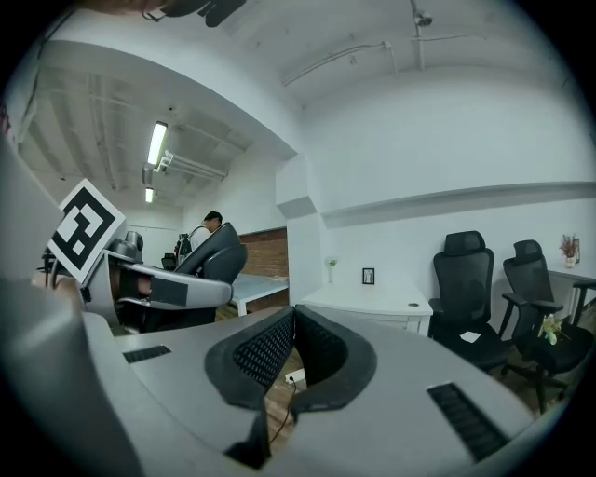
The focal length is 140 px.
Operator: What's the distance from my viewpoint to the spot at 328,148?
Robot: In camera coordinates, the spot at 328,148 has a depth of 1.34 m.
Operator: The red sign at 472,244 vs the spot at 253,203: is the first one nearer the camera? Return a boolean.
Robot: This photo doesn't show any red sign.
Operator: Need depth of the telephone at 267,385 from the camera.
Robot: I don't see the telephone anywhere in the frame.
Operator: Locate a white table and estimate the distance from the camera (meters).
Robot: 368,300, 0.82 m
